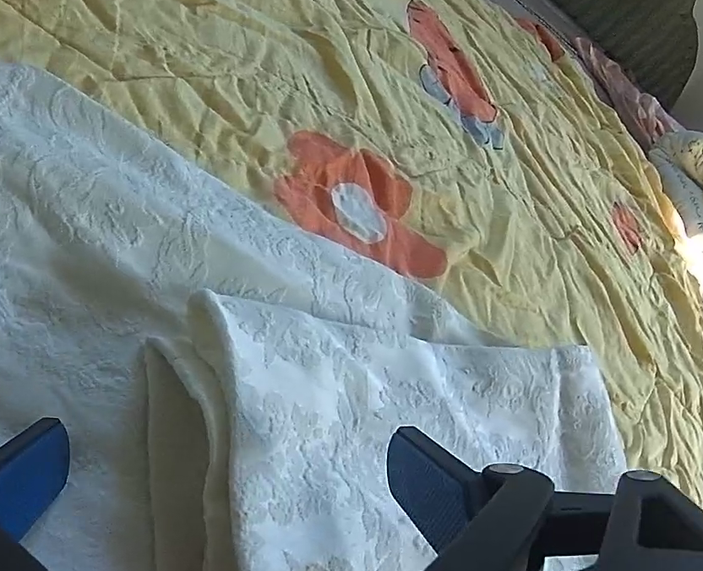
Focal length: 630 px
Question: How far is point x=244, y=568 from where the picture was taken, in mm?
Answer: Point x=244, y=568 sits about 141 millimeters away.

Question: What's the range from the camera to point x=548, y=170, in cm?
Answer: 53.6 centimeters, roughly.

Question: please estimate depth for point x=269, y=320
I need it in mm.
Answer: It's 185 millimeters away.

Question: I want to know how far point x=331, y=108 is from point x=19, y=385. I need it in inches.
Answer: Around 9.6 inches, point to point.

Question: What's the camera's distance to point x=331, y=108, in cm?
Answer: 33.8 centimeters from the camera.

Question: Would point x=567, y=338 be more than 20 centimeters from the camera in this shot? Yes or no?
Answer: yes

